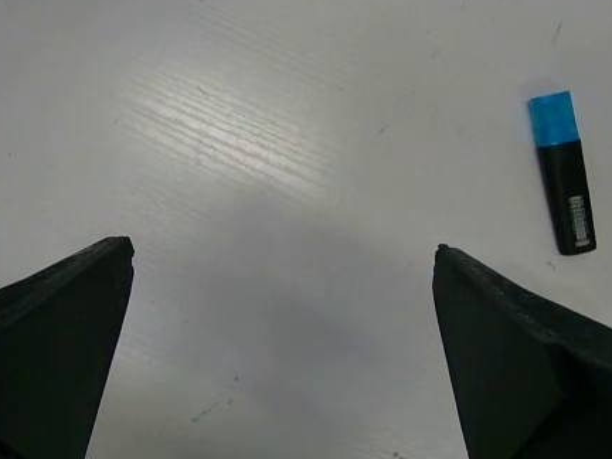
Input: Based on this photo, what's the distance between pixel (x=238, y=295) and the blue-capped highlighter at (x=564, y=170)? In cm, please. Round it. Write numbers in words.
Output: twenty-two centimetres
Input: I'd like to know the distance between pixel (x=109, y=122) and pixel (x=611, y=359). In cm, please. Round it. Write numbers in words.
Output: thirty-two centimetres
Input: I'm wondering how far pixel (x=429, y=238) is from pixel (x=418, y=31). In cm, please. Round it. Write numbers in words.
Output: thirteen centimetres
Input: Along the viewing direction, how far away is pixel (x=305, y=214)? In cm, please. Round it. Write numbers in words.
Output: thirty-five centimetres
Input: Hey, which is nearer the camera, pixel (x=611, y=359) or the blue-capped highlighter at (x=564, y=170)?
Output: pixel (x=611, y=359)
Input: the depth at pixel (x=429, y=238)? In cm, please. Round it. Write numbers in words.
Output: thirty-six centimetres
